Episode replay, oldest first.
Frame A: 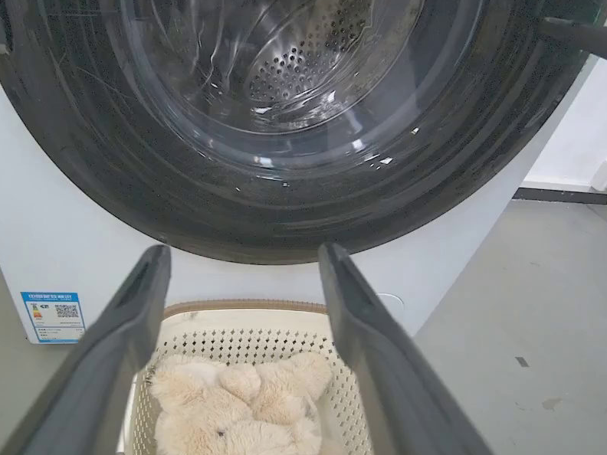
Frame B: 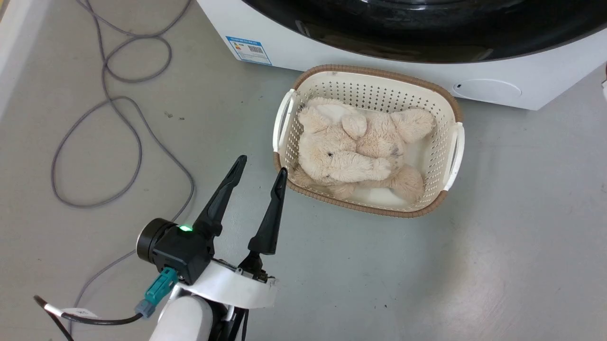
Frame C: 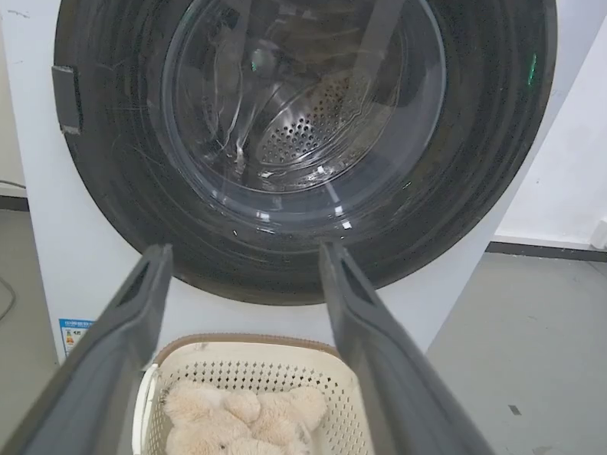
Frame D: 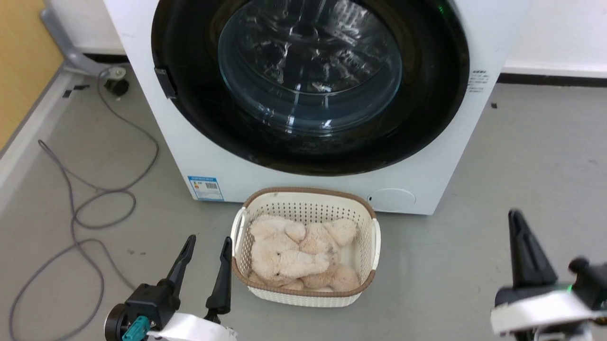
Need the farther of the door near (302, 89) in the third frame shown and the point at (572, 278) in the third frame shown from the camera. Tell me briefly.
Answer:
The farther one is the point at (572, 278) in the third frame shown.
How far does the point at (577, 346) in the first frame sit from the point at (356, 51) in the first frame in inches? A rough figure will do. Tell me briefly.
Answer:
30 inches
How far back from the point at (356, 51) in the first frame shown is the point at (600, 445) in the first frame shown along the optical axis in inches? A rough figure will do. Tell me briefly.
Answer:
The point at (600, 445) in the first frame shown sits 9 inches further back.
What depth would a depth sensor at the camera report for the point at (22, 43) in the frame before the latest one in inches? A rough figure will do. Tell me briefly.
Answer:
Depth: 13 inches.
